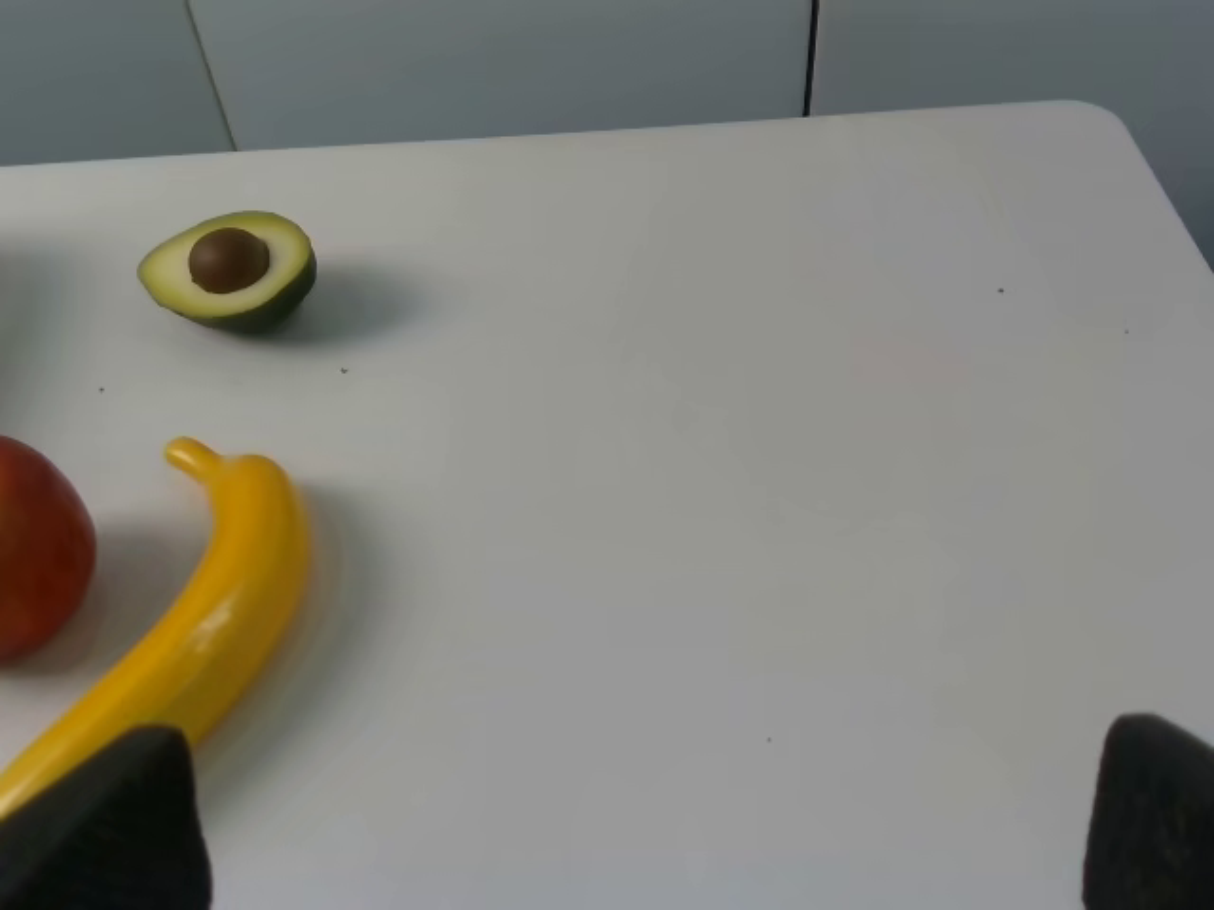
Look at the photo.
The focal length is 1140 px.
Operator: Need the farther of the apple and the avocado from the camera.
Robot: The avocado
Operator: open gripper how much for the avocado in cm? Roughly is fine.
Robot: 8 centimeters
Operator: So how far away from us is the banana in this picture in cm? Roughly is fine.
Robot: 41 centimeters
